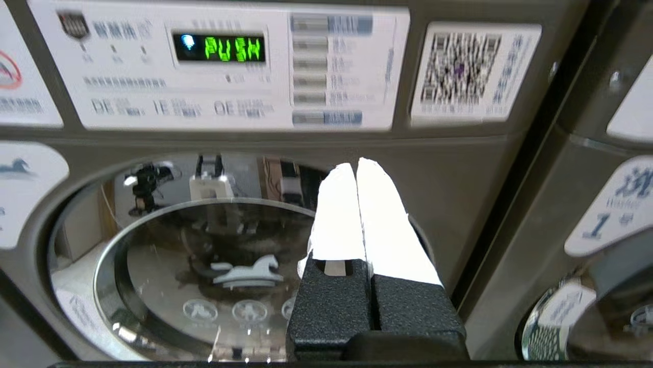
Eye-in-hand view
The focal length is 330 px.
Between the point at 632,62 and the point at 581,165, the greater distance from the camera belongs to the point at 581,165.
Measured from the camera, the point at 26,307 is 474 mm away.
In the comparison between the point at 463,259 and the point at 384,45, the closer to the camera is the point at 384,45.
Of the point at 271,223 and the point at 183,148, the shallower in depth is the point at 183,148.
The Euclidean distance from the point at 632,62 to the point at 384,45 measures 187 mm.
